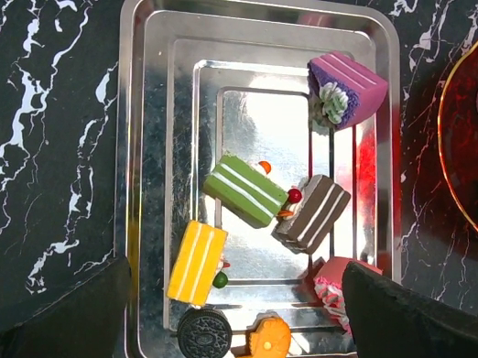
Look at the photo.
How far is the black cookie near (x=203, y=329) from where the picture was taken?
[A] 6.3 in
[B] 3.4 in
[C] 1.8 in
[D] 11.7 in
D
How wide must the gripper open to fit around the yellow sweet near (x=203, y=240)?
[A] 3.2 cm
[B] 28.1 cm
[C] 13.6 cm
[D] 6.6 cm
A
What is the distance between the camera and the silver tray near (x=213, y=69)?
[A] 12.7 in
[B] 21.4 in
A
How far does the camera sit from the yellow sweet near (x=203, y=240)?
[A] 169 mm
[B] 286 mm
B
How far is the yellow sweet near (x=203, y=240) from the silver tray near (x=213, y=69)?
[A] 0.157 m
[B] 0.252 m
A
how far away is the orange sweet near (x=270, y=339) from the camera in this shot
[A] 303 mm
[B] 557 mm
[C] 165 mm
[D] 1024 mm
A
